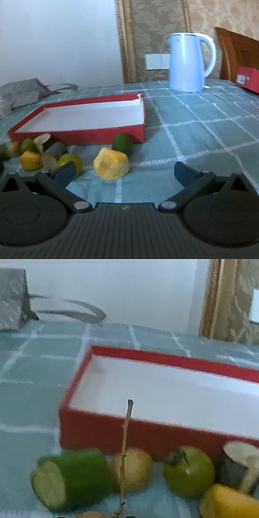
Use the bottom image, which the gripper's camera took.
hey which is further back, the red tray located at <207, 437> or the spot at pixel <210, 294>
Reply in plain English.
The spot at pixel <210, 294> is deeper.
Quick one: depth of the spot at pixel <246, 517>, in centimeters? Reply in plain English.
Roughly 17 cm from the viewpoint.
How far back from the lens is the spot at pixel <9, 369>, in centimeters? Reply in plain English.
Depth: 39 cm.
For this image, is the camera closer to the spot at pixel <52, 465> or not, when compared with the spot at pixel <64, 290>? Write 1 for yes and 0 for no.
1
Let me know the depth of the spot at pixel <211, 318>. (in centimeters) Reply in plain English.
Estimated at 81 cm.
